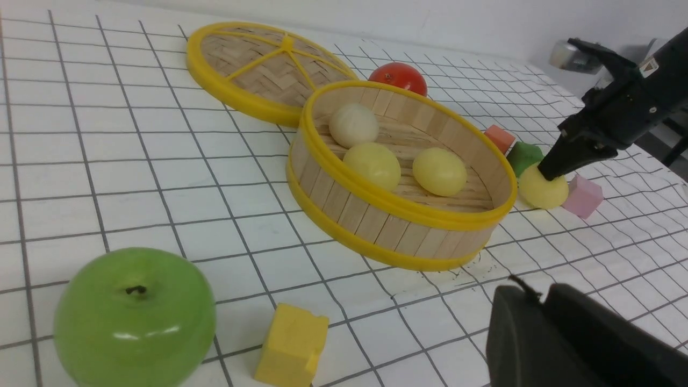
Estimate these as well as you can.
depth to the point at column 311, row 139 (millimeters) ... 410
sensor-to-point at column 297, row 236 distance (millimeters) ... 406
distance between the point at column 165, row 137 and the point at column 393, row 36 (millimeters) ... 538
